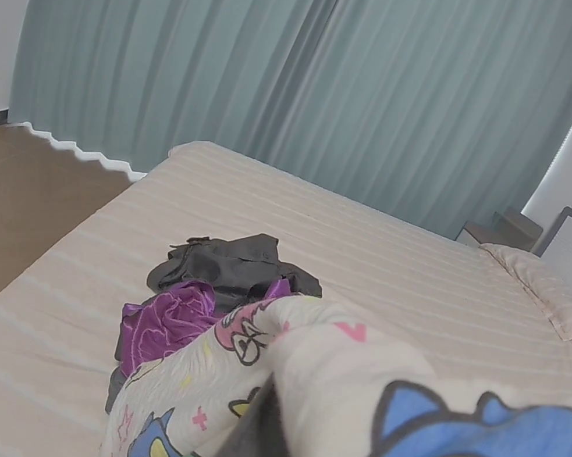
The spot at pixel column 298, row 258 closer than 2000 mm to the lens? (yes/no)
yes
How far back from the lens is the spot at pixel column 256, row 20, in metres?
1.215 m
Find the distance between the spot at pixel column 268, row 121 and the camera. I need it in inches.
56.6 in
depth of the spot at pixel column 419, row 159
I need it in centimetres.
152.0 cm
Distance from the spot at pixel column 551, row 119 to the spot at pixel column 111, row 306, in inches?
89.1 in
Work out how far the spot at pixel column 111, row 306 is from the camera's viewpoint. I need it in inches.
17.3 in
